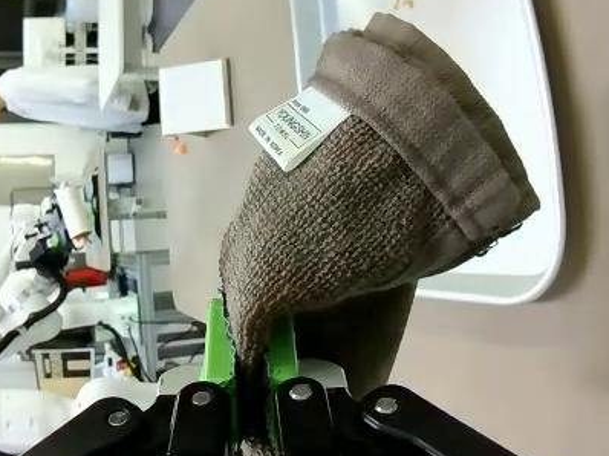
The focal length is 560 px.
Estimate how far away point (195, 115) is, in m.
0.866
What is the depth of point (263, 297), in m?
0.123
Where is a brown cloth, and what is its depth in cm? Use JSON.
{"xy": [418, 184], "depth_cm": 11.9}
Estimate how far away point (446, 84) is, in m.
0.122
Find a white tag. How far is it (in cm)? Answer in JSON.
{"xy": [293, 130], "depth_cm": 13.3}
